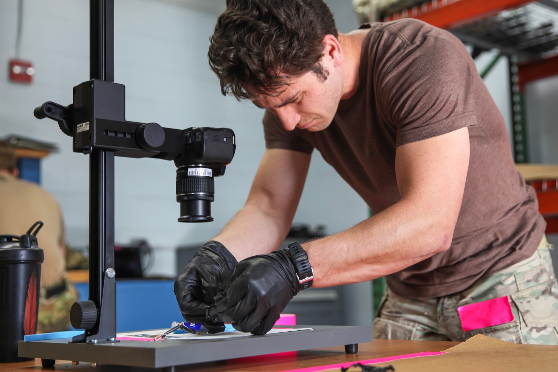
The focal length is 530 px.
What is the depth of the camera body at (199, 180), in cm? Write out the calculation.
Edges: (213, 127), (182, 222)
Actual size ≈ 14.5 cm
Apparent size = √((213 - 182)² + (222 - 127)²) = 100 px
Depth = focal length · actual size / apparent size = 530 · 14.5 / 100 = 76.8 cm
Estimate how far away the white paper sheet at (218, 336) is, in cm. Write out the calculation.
Edges: (118, 336), (313, 330)
Actual size ≈ 27.3 cm
Apparent size = √((313 - 118)² + (336 - 330)²) = 195 px
Depth = focal length · actual size / apparent size = 530 · 27.3 / 195 = 74.2 cm
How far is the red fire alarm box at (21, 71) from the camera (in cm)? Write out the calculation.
Edges: (9, 71), (34, 71)
Actual size ≈ 16.2 cm
Apparent size = 34 - 9 = 25 px
Depth = focal length · actual size / apparent size = 530 · 16.2 / 25 = 343.4 cm
